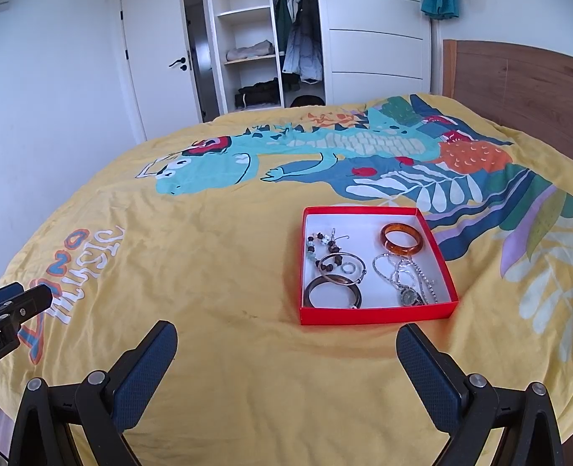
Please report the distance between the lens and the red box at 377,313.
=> The depth is 0.277m.
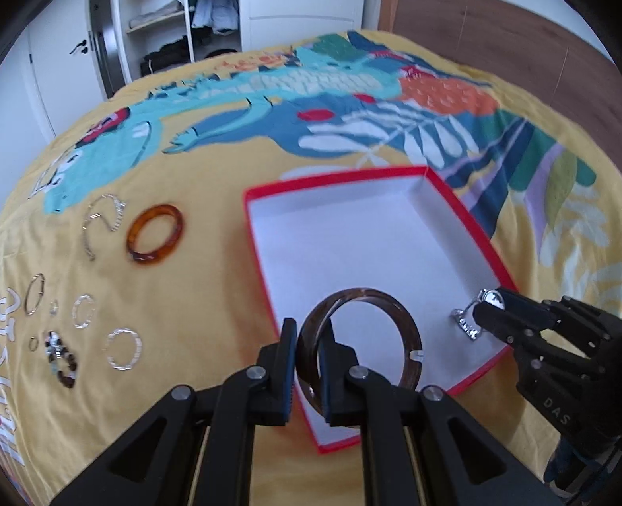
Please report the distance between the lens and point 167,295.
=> The depth is 0.186m.
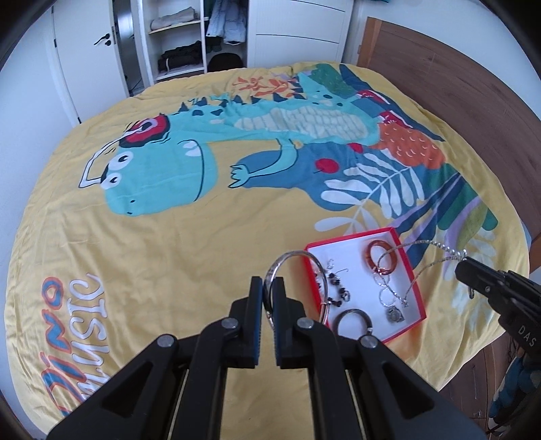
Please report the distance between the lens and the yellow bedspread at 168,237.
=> The depth is 0.377m.
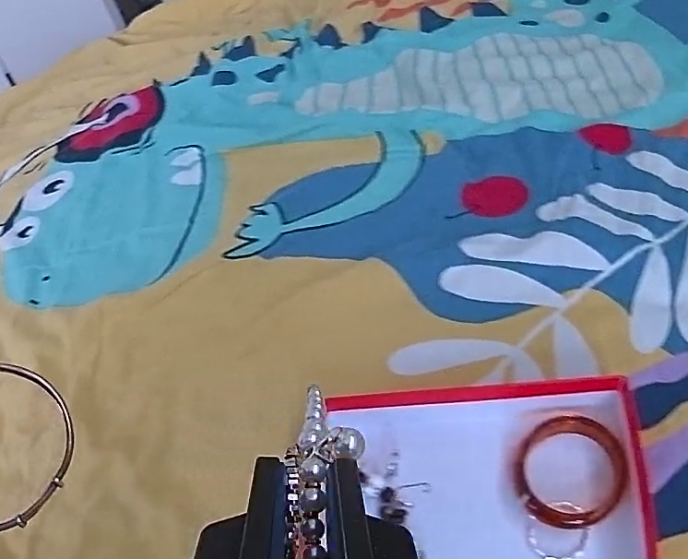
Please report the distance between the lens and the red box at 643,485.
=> The depth is 0.284m.
